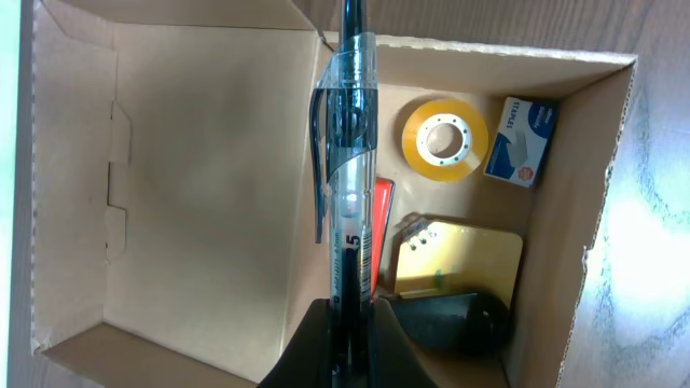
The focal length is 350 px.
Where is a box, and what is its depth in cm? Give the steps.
Location: (528, 118)
Edge pixels: (510, 181), (534, 101)
Size in the image = √((534 − 510)² + (181 − 101)²) = 84 px
Actual size ≈ 5.2 cm
Distance from the camera = focal length × actual size ÷ size in the image = 350 × 5.2 ÷ 84 = 21.7 cm
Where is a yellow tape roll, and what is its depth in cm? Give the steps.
Location: (451, 112)
Edge pixels: (402, 140), (487, 140)
Size in the image = 487 − 402 = 85 px
Actual size ≈ 5.5 cm
Distance from the camera = focal length × actual size ÷ size in the image = 350 × 5.5 ÷ 85 = 22.6 cm
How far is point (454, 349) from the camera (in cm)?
23.3
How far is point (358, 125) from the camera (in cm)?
7.7
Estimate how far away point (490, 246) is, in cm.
23.8
